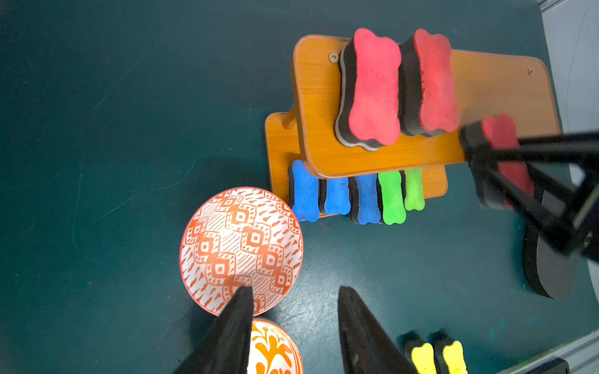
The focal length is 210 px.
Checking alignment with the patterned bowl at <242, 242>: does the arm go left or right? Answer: Left
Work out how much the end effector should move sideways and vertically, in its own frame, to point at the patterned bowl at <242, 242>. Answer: Left 6.3 cm, down 8.1 cm
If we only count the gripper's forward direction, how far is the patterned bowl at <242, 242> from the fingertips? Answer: About 12.5 cm
